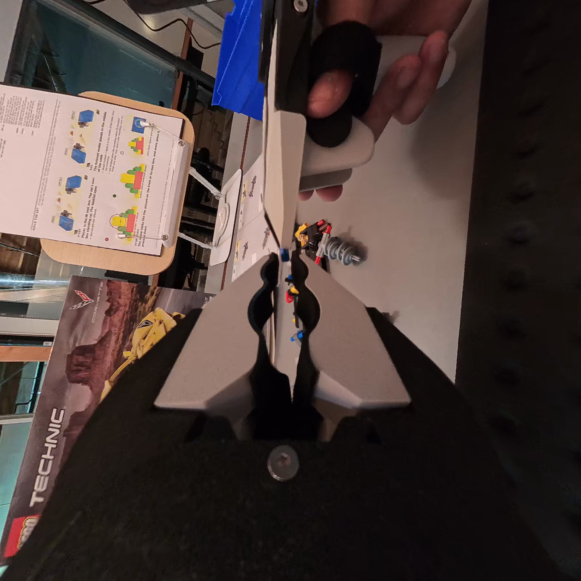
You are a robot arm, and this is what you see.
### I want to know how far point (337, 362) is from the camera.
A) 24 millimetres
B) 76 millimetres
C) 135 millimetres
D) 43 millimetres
B) 76 millimetres

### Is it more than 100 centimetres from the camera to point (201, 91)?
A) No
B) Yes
B) Yes

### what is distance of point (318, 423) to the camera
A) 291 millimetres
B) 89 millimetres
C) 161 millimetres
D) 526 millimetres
C) 161 millimetres

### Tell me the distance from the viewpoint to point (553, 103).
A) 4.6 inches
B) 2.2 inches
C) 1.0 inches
A) 4.6 inches

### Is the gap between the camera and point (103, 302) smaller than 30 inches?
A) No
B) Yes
B) Yes

